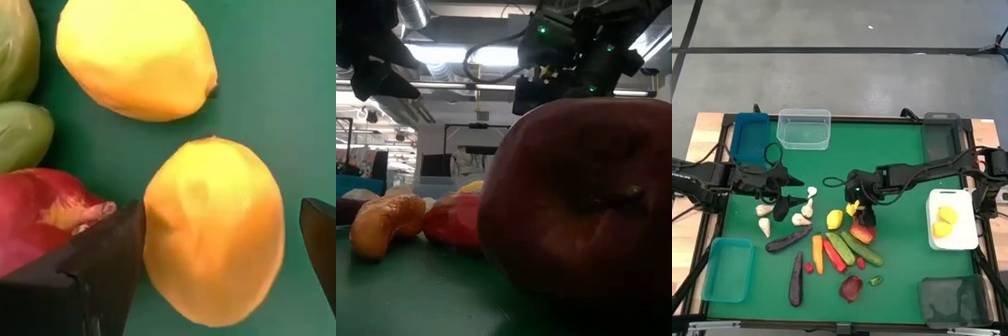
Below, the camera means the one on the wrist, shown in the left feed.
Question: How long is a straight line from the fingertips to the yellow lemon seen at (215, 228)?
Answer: 0.2 in

